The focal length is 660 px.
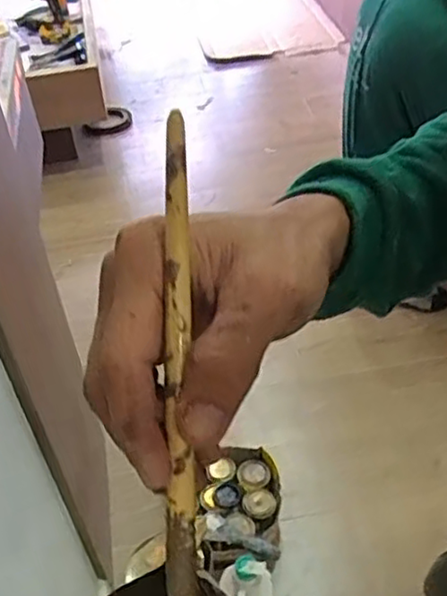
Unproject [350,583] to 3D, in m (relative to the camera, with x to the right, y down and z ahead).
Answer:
(0.279, 0.623, 1.408)

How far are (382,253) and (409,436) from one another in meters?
1.407

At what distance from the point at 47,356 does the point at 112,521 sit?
43.7 centimetres

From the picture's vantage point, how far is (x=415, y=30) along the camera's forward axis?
1.621m

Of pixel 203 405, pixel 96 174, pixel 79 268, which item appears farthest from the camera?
pixel 96 174

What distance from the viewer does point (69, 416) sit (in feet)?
4.994

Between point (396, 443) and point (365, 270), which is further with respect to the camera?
point (396, 443)

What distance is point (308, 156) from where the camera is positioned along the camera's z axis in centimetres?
272.2

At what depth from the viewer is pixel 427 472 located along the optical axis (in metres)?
1.578

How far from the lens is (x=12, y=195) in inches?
70.43

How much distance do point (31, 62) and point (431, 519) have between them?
7.329ft

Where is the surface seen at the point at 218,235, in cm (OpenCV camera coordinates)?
(-0.2, -2.2, 23.9)

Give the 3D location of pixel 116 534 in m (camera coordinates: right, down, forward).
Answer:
(-0.245, 0.538, 1.458)

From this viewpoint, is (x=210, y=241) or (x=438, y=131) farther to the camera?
(x=438, y=131)

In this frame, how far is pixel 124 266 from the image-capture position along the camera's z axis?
23.4 cm

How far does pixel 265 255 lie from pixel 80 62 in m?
2.642

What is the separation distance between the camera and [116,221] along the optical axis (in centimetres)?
239.6

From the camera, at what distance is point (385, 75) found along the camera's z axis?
5.492ft

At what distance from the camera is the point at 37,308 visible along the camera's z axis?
66.01 inches

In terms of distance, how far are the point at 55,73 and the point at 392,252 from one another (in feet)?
8.319

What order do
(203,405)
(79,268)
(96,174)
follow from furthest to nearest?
(96,174)
(79,268)
(203,405)

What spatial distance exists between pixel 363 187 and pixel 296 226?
0.062 meters

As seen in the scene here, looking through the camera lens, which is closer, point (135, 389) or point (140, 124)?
point (135, 389)
